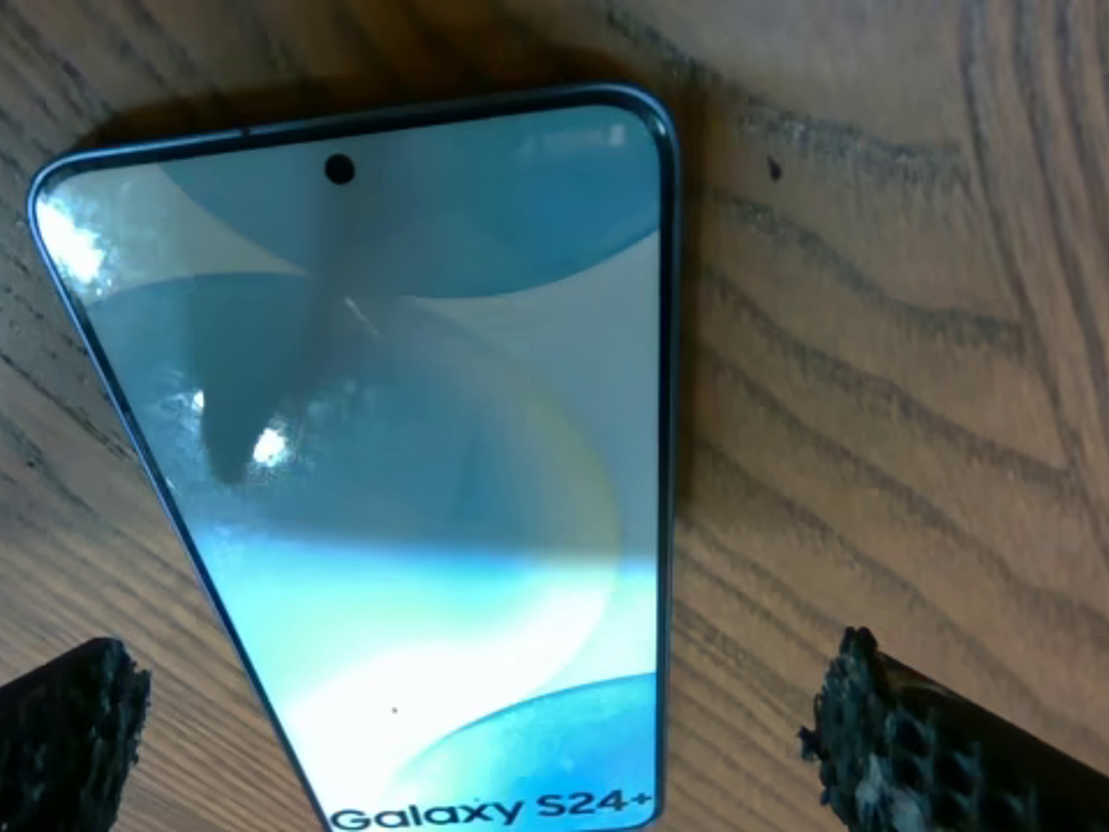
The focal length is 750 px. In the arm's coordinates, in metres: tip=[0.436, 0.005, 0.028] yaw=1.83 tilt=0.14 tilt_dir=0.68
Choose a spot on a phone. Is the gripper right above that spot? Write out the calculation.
Phone: pixel (368, 287)
Going straight down, the gripper lands at: (477, 546)
Gap right in the image ≈ -0.013 m
Gap up in the image ≈ 0.044 m
Image right, in the arm's axes = (cos(yaw), sin(yaw)) = (cos(1.83), sin(1.83)) = (-0.256, 0.967)
Image up, in the arm's axes = (-sin(yaw), cos(yaw)) = (-0.967, -0.256)
Move = gap right × image right + gap up × image up = -0.013 × (-0.256, 0.967) + 0.044 × (-0.967, -0.256) = (-0.039, -0.024) m
Target = tip + move = (0.436, 0.005) + (-0.039, -0.024) = (0.397, -0.019) m
Distance to move = √((-0.039)² + (-0.024)²) = 0.046 m
Lined up (within 0.02 m)? 0.046 ≥ 0.02, so no
